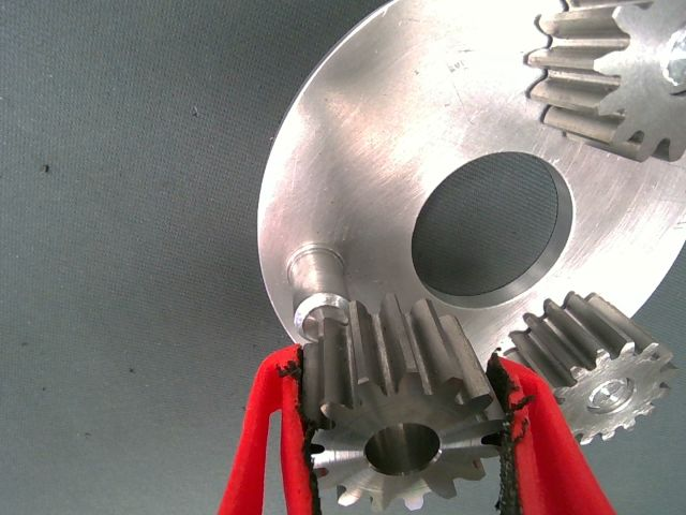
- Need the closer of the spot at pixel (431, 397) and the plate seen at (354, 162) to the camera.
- The spot at pixel (431, 397)
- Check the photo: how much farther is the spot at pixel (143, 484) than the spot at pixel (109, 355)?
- 3.1 cm
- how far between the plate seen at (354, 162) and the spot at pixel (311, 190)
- 1.3 cm
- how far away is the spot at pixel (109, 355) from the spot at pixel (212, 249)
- 5.3 cm
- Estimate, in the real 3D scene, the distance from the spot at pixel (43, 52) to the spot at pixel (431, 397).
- 11.4 cm
